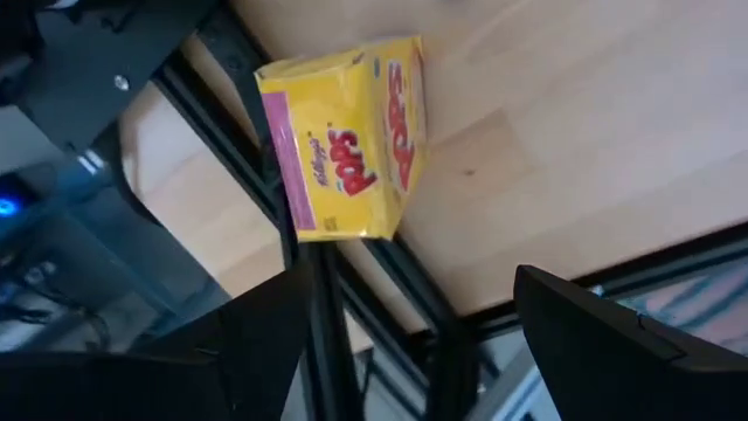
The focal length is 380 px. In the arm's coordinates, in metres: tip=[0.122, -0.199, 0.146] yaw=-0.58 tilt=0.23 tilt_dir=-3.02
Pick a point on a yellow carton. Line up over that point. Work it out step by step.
Yellow carton: pixel (345, 140)
Going straight down, the gripper lands at: (436, 129)
Gap right in the image ~ -0.027 m
Gap up in the image ~ 0.029 m, ignoring height (the point only appears below the landing spot because of the viewpoint)
Image right, in the arm's axes = (cos(yaw), sin(yaw)) = (cos(-0.58), sin(-0.58)) = (0.836, -0.548)
Image up, in the arm's axes = (-sin(yaw), cos(yaw)) = (0.548, 0.836)
Move = gap right * image right + gap up * image up = -0.027 * (0.836, -0.548) + 0.029 * (0.548, 0.836) = (-0.007, 0.039) m
Target = tip + move = (0.122, -0.199) + (-0.007, 0.039) = (0.115, -0.160) m
Distance to move = sqrt((-0.007)**2 + 0.039**2) = 0.040 m
Lined up to begin with (within 0.02 m)? 0.040 >= 0.02, so no
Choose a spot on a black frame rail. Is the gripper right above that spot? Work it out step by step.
Black frame rail: pixel (230, 146)
Going straight down, the gripper lands at: (436, 129)
Gap right in the image ~ -0.144 m
Gap up in the image ~ -0.017 m
Image right, in the arm's axes = (cos(yaw), sin(yaw)) = (cos(-0.58), sin(-0.58)) = (0.836, -0.548)
Image up, in the arm's axes = (-sin(yaw), cos(yaw)) = (0.548, 0.836)
Move = gap right * image right + gap up * image up = -0.144 * (0.836, -0.548) + (-0.017) * (0.548, 0.836) = (-0.130, 0.065) m
Target = tip + move = (0.122, -0.199) + (-0.130, 0.065) = (-0.008, -0.134) m
Distance to move = sqrt((-0.130)**2 + 0.065**2) = 0.145 m
Lined up (within 0.02 m)? 0.145 >= 0.02, so no
